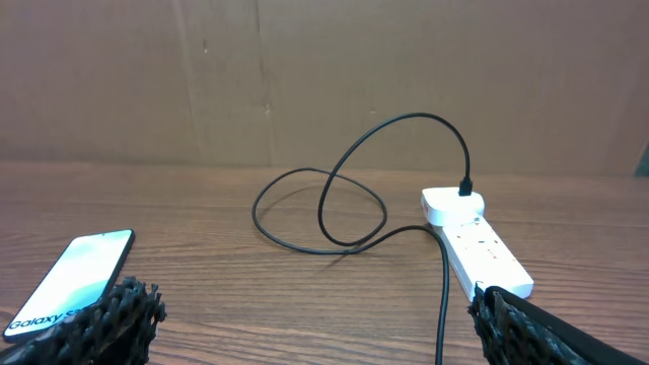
(1) camera to the point at (261, 210) distance pls
Roughly is fine.
Solution: 500 millimetres
(2) camera to the point at (179, 233) distance pls
Roughly is fine.
Solution: 448 millimetres
(3) camera to the point at (422, 276) distance pls
Roughly is fine.
Solution: 364 millimetres
